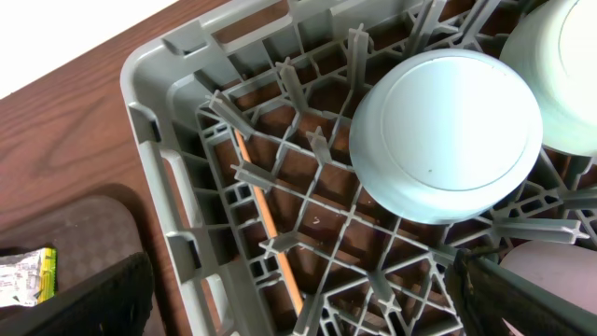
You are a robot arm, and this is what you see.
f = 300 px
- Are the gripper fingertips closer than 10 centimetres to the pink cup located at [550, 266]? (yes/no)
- No
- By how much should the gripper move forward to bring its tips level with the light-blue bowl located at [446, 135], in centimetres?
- Something like 9.5 centimetres.
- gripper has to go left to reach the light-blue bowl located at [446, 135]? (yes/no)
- No
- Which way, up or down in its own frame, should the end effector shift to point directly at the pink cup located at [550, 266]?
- In gripper coordinates, pointing straight at the pink cup located at [550, 266] requires the gripper to move down.
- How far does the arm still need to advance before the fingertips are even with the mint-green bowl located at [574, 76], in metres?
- Around 0.108 metres forward.
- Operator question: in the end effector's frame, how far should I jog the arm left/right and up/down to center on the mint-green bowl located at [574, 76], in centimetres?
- Go 15.9 centimetres to the right and 4.7 centimetres up.
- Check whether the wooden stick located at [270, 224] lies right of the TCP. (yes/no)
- No
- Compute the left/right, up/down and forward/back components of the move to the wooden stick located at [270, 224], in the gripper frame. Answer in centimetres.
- The hand-frame displacement from the fingertips to the wooden stick located at [270, 224] is 2.2 centimetres to the left, 8.0 centimetres down and 14.1 centimetres forward.
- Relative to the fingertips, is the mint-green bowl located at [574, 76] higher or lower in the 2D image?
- The mint-green bowl located at [574, 76] is higher in the 2D image.
